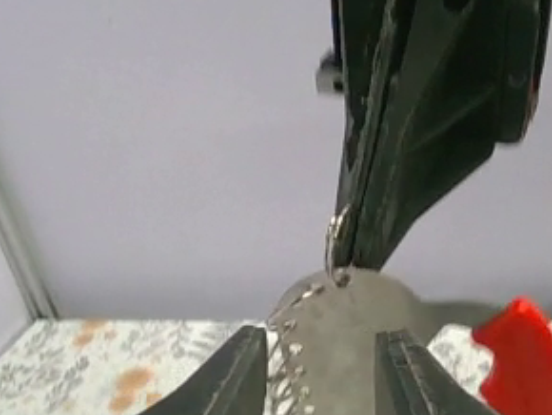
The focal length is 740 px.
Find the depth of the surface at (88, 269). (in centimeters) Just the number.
106.2
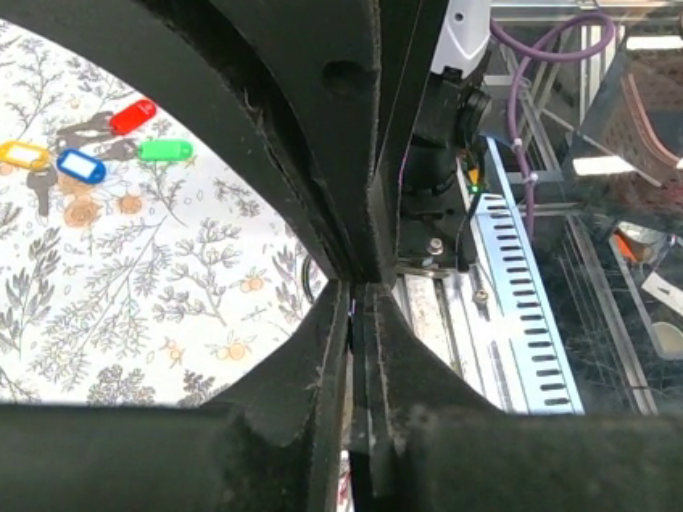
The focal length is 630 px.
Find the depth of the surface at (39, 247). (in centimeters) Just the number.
50.5
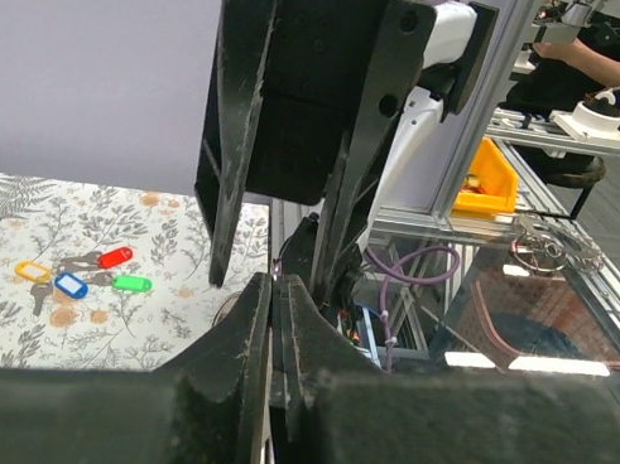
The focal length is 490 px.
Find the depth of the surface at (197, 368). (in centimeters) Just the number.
7.6
